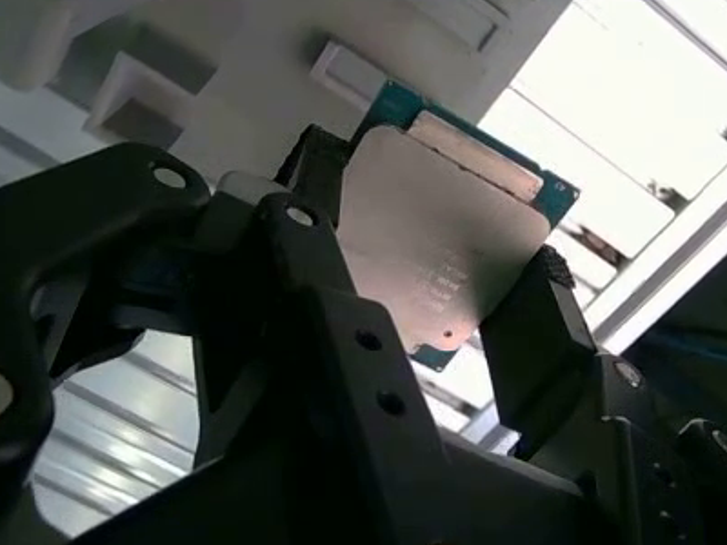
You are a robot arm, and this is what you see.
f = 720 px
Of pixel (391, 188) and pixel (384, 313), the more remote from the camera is pixel (391, 188).
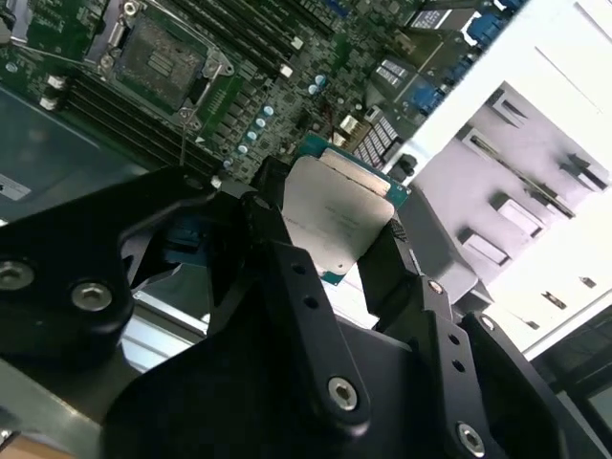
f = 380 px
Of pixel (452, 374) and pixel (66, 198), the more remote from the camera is pixel (66, 198).
